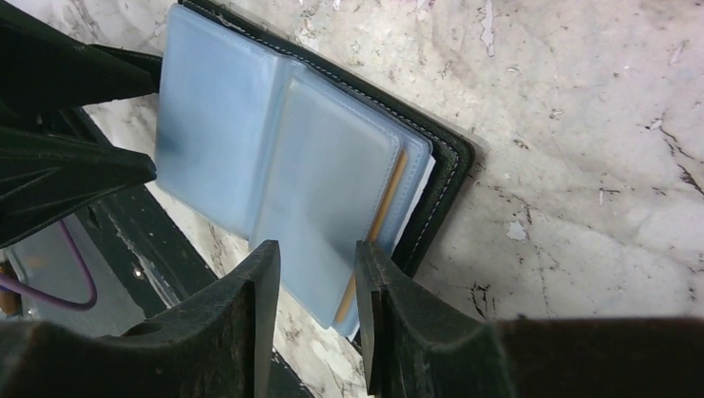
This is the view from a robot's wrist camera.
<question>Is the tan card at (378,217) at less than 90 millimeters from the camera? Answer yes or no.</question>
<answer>no</answer>
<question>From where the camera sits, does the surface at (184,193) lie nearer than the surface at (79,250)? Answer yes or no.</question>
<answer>yes</answer>
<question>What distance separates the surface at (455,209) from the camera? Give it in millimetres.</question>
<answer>140</answer>
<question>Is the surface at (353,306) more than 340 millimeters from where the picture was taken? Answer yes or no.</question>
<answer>no</answer>
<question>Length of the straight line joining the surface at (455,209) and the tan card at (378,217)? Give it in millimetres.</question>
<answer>27</answer>
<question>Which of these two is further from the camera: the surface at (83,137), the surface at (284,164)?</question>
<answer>surface at (83,137)</answer>
